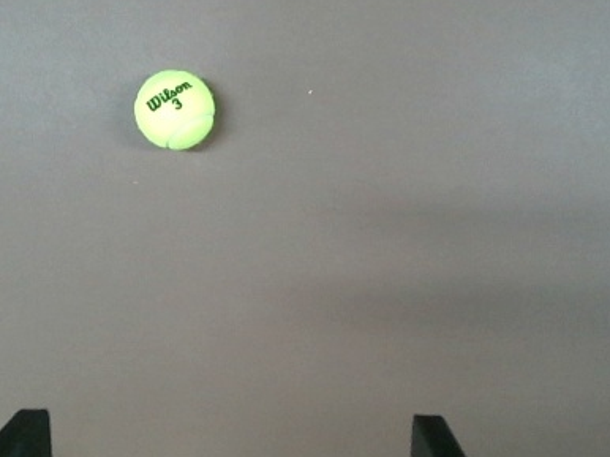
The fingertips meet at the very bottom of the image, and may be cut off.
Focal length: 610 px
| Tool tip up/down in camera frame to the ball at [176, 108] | up |
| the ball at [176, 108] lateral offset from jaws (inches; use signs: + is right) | -2.7 |
